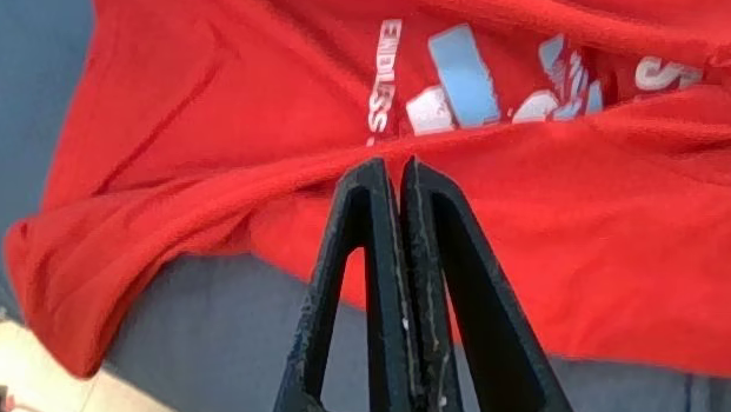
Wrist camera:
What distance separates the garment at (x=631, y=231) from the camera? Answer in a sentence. The distance from the camera to the garment at (x=631, y=231) is 12.6 in.
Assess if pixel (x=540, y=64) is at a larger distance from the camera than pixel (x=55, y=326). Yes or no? No
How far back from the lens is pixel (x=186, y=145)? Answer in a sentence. The distance between the camera and pixel (x=186, y=145) comes out to 17.2 in.
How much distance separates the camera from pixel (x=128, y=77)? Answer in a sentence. The distance between the lens and pixel (x=128, y=77) is 18.8 in.
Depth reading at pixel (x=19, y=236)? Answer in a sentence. By my estimate, pixel (x=19, y=236) is 17.9 in from the camera.
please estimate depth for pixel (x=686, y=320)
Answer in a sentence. The photo places pixel (x=686, y=320) at a depth of 11.8 in.
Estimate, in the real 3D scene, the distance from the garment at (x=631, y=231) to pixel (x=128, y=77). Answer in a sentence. Going straight from the garment at (x=631, y=231) to pixel (x=128, y=77) covers 12.5 in.
